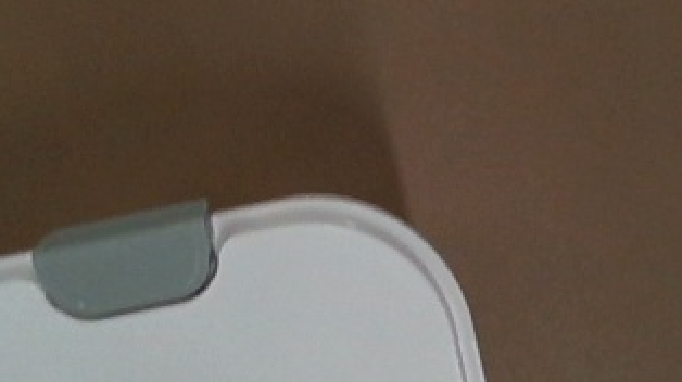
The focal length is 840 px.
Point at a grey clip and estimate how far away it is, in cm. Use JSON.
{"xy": [127, 259], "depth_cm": 30.1}
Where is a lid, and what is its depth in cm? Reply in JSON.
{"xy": [300, 335], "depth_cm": 30.8}
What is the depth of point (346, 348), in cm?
30.9
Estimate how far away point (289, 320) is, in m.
0.308
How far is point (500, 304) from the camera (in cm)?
46.6
